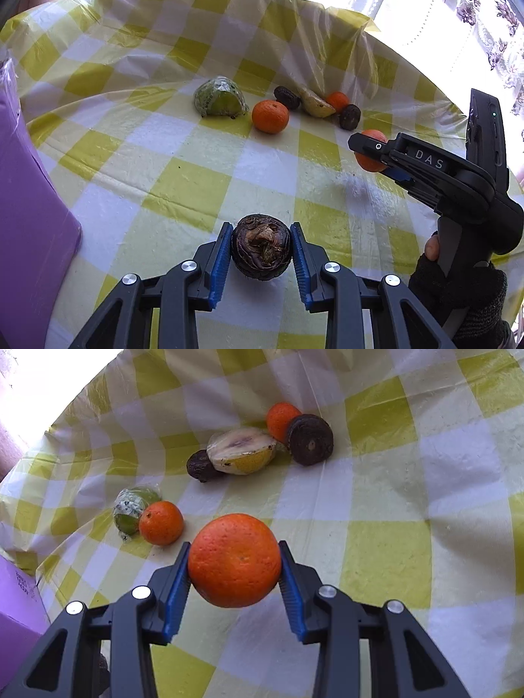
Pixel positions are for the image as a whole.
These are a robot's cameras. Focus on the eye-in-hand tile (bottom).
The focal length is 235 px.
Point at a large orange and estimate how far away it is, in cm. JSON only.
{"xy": [235, 559], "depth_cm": 9.1}
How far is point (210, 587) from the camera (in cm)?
9.1
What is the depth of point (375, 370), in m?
0.150
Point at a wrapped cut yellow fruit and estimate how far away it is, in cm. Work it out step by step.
Position in the image: (242, 451)
Edge pixels: (210, 462), (275, 441)
Span in pixels = √((275 - 210)² + (462 - 441)²) = 68 px
True span ≈ 5.9 cm
Depth = focal length × true span / span in pixels = 235 × 5.9 / 68 = 20.4 cm
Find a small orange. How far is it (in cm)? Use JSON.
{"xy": [280, 418], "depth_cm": 18.9}
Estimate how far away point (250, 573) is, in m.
0.090
